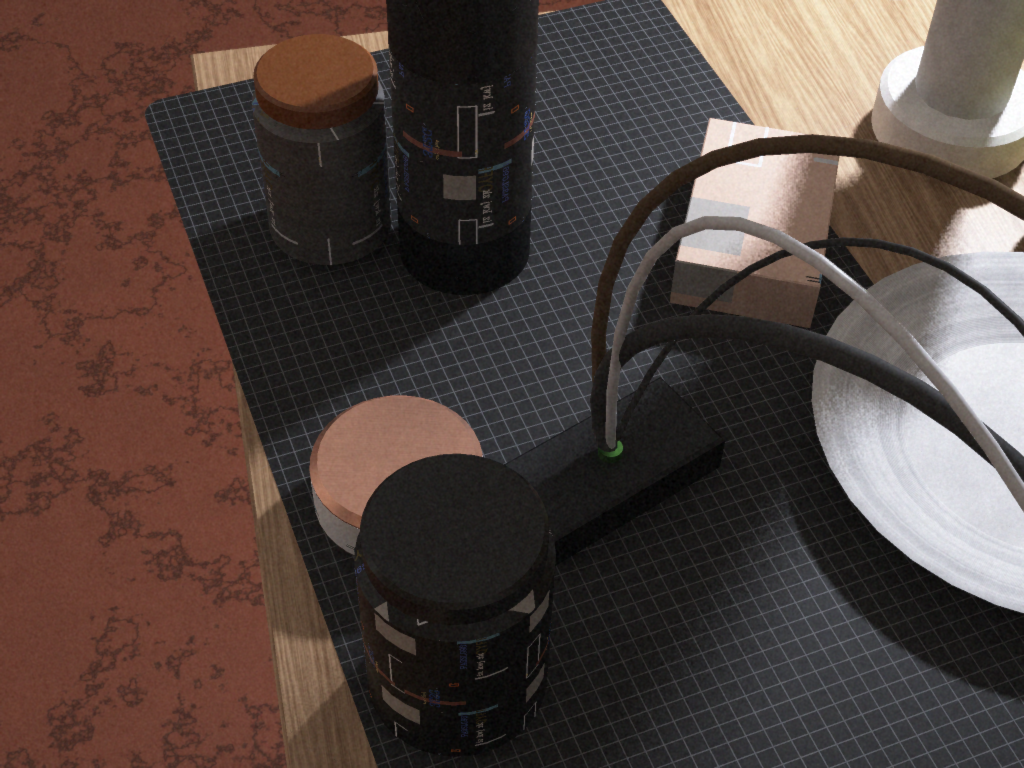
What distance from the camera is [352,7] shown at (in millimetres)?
2358

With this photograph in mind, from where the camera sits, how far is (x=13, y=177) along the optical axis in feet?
6.866

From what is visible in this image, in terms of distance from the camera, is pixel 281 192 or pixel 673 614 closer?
pixel 673 614

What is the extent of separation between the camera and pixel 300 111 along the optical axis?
785 millimetres

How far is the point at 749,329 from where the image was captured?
0.617 m

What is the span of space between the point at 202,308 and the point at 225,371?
0.114 metres

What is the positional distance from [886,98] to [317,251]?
0.362 metres

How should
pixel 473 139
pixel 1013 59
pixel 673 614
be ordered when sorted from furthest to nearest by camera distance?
1. pixel 1013 59
2. pixel 473 139
3. pixel 673 614

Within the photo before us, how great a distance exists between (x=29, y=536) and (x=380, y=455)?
1088 millimetres

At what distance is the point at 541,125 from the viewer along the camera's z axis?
0.957 m

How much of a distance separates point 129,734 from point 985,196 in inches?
48.80

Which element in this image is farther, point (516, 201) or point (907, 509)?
point (516, 201)

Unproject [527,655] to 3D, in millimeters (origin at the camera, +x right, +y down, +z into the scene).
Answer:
(6, 113, 629)

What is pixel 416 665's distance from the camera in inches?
24.20

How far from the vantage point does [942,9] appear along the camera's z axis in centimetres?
88.1

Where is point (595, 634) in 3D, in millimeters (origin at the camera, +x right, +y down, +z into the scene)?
(40, 119, 719)

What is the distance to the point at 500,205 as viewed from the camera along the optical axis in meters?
0.815

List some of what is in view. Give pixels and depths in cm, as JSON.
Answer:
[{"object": "jar", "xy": [322, 148], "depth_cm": 80.0}]
